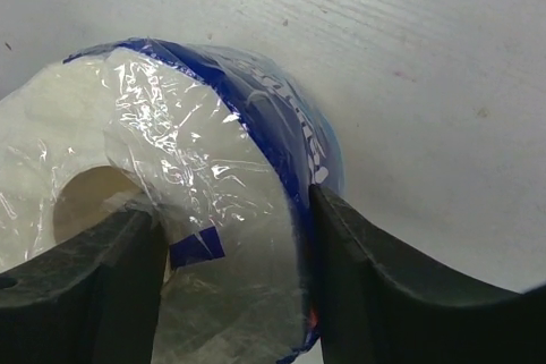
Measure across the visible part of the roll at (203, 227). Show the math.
Real size: about 9.8 cm
Edges: (14, 92), (308, 302)
Size in the image = sqrt((308 - 14)^2 + (302 - 92)^2) = 361 px
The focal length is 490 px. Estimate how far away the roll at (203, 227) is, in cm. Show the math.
Depth = focal length * real size / size in the image = 490 * 9.8 / 361 = 13.3 cm
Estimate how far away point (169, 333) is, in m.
0.132
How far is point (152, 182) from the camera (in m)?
0.128
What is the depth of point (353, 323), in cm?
8.5
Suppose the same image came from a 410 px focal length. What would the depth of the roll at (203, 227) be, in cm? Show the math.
Depth = focal length * real size / size in the image = 410 * 9.8 / 361 = 11.1 cm
